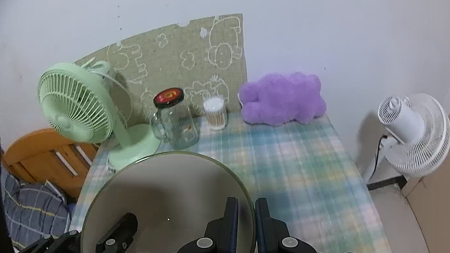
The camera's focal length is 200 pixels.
(1) In physical terms, which is narrower: the jar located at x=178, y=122 or the plush toy?
Solution: the jar
(2) Which direction, right or left, would a robot push the jar to get it to the plush toy?
Solution: right
